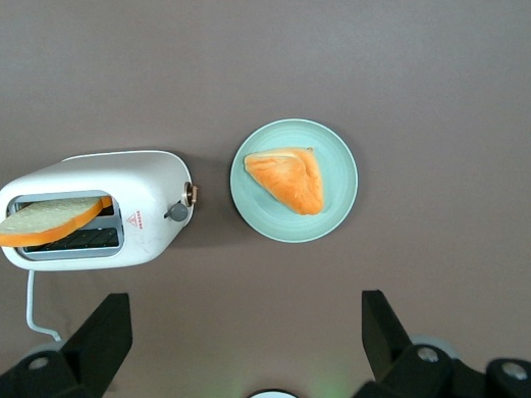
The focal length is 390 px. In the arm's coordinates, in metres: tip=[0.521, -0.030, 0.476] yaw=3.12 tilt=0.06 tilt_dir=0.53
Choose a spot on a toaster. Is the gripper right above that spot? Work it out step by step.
Toaster: at (153, 189)
Going straight down, the gripper lands at: (286, 138)
Gap right in the image ≈ -0.164 m
Gap up in the image ≈ -0.043 m
Image right, in the arm's axes = (cos(yaw), sin(yaw)) = (cos(3.12), sin(3.12)) = (-1.000, 0.022)
Image up, in the arm's axes = (-sin(yaw), cos(yaw)) = (-0.022, -1.000)
Move = gap right × image right + gap up × image up = -0.164 × (-1.000, 0.022) + (-0.043) × (-0.022, -1.000) = (0.165, 0.039) m
Target = tip + move = (0.521, -0.030) + (0.165, 0.039) = (0.686, 0.009) m
Length of the move = √(0.165² + 0.039²) = 0.170 m
Lined up (within 0.02 m)? 0.170 ≥ 0.02, so no
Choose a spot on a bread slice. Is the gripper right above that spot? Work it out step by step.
Bread slice: at (49, 219)
Going straight down, the gripper lands at: (286, 138)
Gap right in the image ≈ -0.274 m
Gap up in the image ≈ -0.066 m
Image right, in the arm's axes = (cos(yaw), sin(yaw)) = (cos(3.12), sin(3.12)) = (-1.000, 0.022)
Image up, in the arm's axes = (-sin(yaw), cos(yaw)) = (-0.022, -1.000)
Move = gap right × image right + gap up × image up = -0.274 × (-1.000, 0.022) + (-0.066) × (-0.022, -1.000) = (0.275, 0.060) m
Target = tip + move = (0.521, -0.030) + (0.275, 0.060) = (0.796, 0.030) m
Length of the move = √(0.275² + 0.060²) = 0.281 m
Lined up (within 0.02 m)? 0.281 ≥ 0.02, so no
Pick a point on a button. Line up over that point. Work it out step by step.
Button: at (179, 210)
Going straight down, the gripper lands at: (286, 138)
Gap right in the image ≈ -0.134 m
Gap up in the image ≈ -0.074 m
Image right, in the arm's axes = (cos(yaw), sin(yaw)) = (cos(3.12), sin(3.12)) = (-1.000, 0.022)
Image up, in the arm's axes = (-sin(yaw), cos(yaw)) = (-0.022, -1.000)
Move = gap right × image right + gap up × image up = -0.134 × (-1.000, 0.022) + (-0.074) × (-0.022, -1.000) = (0.136, 0.071) m
Target = tip + move = (0.521, -0.030) + (0.136, 0.071) = (0.657, 0.041) m
Length of the move = √(0.136² + 0.071²) = 0.153 m
Lined up to begin with (within 0.02 m)? 0.153 ≥ 0.02, so no
